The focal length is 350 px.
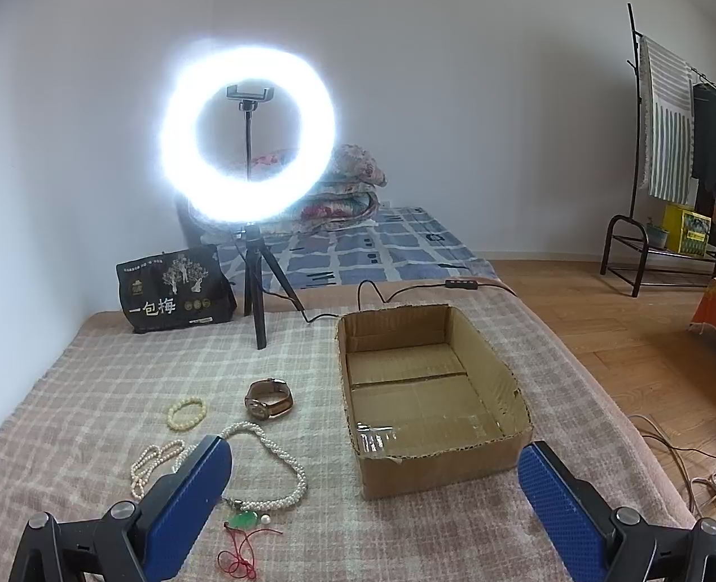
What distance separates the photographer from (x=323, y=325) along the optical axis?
23.14 inches

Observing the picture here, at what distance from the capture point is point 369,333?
0.49m

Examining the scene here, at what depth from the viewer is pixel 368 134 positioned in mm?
1604

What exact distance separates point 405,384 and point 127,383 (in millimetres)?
433

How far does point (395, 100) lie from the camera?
153.5 cm

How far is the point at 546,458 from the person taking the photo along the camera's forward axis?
8.0cm

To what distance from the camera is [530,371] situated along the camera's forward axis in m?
0.43

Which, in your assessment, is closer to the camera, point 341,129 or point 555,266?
point 341,129

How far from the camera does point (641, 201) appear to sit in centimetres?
155.8

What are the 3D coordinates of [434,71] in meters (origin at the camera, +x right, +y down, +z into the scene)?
(0.365, -1.120, 1.469)

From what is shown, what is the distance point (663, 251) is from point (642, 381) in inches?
43.71

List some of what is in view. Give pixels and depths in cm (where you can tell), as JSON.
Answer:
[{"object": "box", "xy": [425, 390], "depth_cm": 40.9}, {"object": "necklace", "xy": [279, 476]}, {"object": "clothes rack", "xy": [691, 170]}]

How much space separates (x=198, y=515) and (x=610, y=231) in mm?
2169

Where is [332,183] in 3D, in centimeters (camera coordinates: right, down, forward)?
(-9.3, -39.5, 122.8)

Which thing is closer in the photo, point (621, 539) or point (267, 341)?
point (621, 539)

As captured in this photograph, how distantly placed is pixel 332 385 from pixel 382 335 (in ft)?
0.35

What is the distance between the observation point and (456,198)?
1.75 metres

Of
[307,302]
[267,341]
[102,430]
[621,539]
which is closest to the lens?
[621,539]
